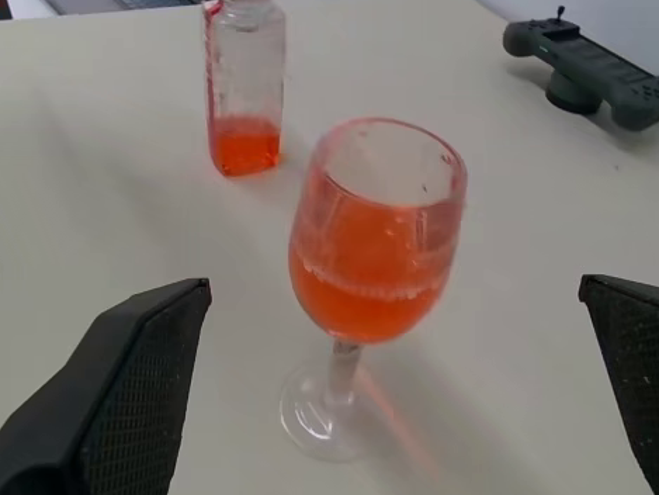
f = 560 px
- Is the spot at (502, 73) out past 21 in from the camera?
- Yes
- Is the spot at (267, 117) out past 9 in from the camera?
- Yes
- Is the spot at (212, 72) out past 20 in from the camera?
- No
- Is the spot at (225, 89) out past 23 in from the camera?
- No
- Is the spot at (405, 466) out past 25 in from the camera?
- No
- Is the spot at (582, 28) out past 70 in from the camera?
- No
